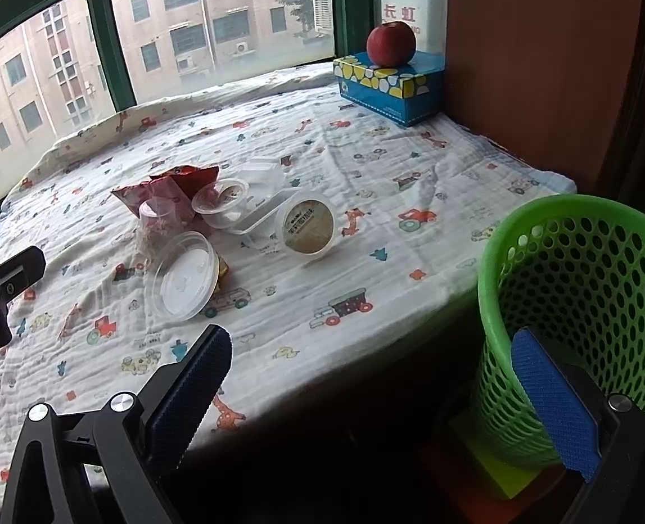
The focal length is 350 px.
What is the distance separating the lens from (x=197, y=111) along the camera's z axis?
724 millimetres

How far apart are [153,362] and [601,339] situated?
52.3cm

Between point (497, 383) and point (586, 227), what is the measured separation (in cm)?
20.0

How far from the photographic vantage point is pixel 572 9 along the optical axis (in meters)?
0.232

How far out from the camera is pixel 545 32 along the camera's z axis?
28.2 centimetres

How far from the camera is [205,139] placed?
61.6 centimetres

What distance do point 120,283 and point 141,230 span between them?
7.3cm

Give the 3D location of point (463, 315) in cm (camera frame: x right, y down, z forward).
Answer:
(12.8, 5.1, 29.9)

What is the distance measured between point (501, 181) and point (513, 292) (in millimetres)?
147

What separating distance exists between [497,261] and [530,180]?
0.210 metres

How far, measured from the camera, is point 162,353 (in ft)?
0.984

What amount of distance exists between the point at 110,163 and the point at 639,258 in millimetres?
912

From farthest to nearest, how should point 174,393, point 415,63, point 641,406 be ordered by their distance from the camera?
point 415,63 → point 641,406 → point 174,393

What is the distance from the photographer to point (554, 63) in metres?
0.297

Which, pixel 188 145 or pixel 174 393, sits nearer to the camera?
pixel 174 393

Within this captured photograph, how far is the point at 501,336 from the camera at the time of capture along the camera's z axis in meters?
0.200

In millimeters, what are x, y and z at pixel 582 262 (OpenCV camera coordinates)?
(296, 8, 316)

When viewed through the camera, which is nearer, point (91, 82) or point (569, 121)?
point (569, 121)

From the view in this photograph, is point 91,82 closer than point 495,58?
No

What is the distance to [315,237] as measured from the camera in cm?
35.4

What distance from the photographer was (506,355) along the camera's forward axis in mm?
191

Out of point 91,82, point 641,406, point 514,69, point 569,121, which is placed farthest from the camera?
point 91,82

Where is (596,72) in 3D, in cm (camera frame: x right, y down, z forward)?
(30.0, -20.8, 25.1)
